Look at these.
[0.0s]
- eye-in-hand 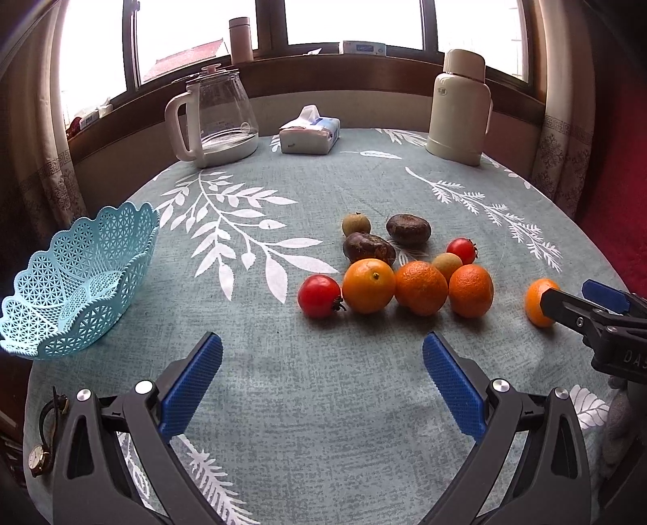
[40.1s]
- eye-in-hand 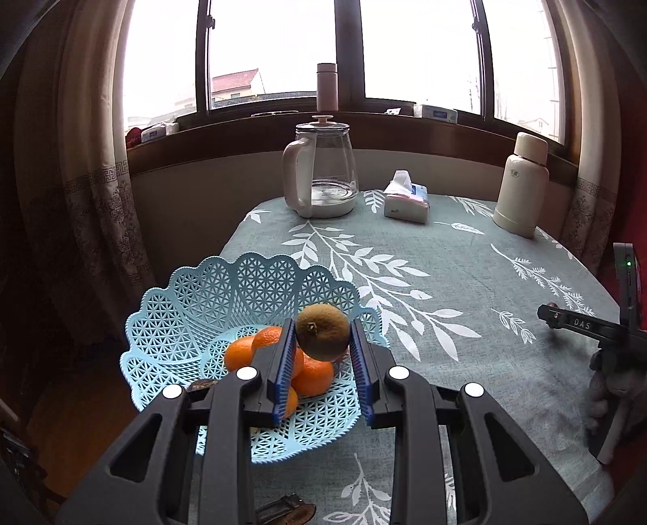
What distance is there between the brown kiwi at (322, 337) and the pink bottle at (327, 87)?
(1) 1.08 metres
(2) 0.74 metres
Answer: (2)
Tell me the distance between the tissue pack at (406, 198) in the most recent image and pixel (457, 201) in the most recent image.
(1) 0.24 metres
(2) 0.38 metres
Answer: (1)
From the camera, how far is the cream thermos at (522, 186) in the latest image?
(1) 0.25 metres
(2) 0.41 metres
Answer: (2)
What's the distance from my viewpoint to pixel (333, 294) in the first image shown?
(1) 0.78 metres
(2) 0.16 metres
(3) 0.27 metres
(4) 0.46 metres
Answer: (2)
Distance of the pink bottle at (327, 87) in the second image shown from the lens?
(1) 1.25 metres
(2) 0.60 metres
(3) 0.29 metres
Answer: (2)
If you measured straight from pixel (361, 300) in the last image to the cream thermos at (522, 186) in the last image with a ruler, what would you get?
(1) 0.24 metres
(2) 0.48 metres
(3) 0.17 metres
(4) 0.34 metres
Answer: (2)
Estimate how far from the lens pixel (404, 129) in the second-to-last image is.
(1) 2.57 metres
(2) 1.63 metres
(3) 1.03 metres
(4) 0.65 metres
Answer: (4)
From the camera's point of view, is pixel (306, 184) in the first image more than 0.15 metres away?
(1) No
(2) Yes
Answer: (2)
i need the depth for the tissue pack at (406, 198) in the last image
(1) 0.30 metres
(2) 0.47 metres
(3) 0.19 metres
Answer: (2)
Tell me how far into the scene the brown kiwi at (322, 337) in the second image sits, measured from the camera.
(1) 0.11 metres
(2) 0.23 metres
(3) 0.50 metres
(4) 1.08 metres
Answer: (1)
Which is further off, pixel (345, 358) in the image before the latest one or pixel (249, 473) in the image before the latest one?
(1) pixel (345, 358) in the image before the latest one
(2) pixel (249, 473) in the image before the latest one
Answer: (1)
